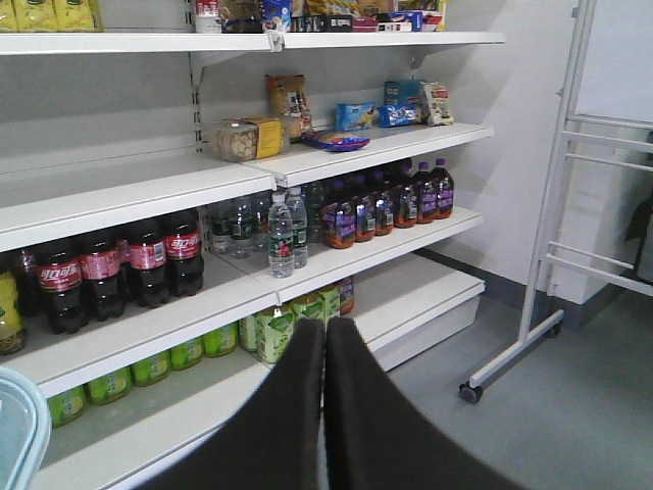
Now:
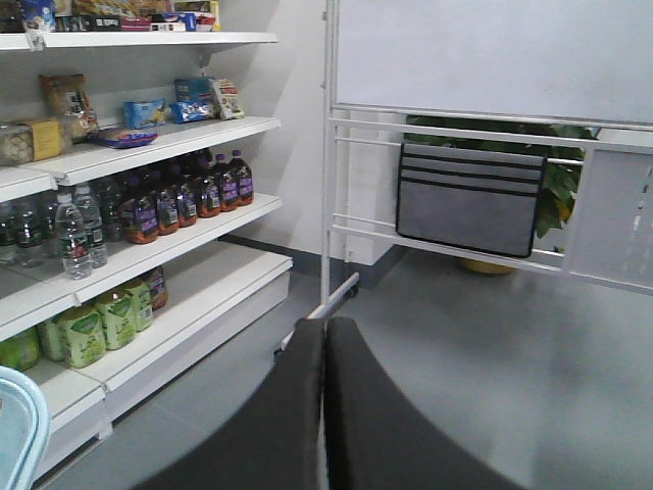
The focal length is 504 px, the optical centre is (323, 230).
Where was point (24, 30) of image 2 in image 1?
[263, 30]
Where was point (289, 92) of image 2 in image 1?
[505, 98]
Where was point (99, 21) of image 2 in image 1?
[333, 22]
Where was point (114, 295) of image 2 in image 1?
[308, 297]
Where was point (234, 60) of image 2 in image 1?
[447, 62]
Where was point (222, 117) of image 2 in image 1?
[430, 123]
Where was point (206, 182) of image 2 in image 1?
[406, 190]
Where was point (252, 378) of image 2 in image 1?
[433, 408]
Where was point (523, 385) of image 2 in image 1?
out of view
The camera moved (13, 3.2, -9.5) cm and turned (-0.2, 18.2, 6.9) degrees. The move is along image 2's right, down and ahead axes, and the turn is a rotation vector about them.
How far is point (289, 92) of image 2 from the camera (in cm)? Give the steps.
In image 1: (505, 98)
Lens distortion: small
With the camera's turn undone = (505, 98) rotated by (0.2, -18.2, -6.9) degrees = (322, 93)
Parallax in x = 322 - 289 = 33 px
Pixels from centre = 322 - 323 = -1 px
Depth = (focal length · move right - pixels from centre · move ahead) / parallax = (504 · 13 - (-1) · (-9.5)) / 33 = (6552 - 9.5) / 33 = 6542.5 / 33 = 198.3 cm
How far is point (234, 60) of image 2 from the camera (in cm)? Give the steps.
In image 1: (447, 62)
Lens distortion: small
With the camera's turn undone = (447, 62) rotated by (0.2, -18.2, -6.9) degrees = (264, 60)
Parallax in x = 264 - 234 = 30 px
Pixels from centre = 264 - 323 = -59 px
Depth = (focal length · move right - pixels from centre · move ahead) / parallax = (504 · 13 - (-59) · (-9.5)) / 30 = (6552 - 560.5) / 30 = 5991.5 / 30 = 199.7 cm
